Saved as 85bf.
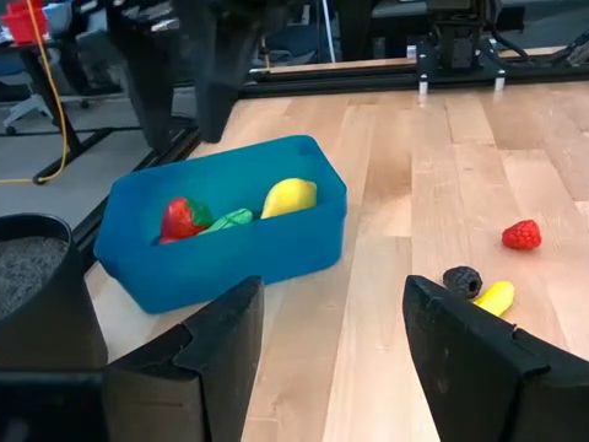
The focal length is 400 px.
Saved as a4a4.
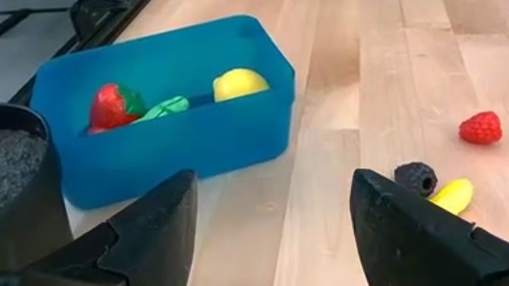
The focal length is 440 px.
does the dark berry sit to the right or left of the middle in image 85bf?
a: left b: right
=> b
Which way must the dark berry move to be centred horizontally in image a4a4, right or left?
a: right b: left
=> b
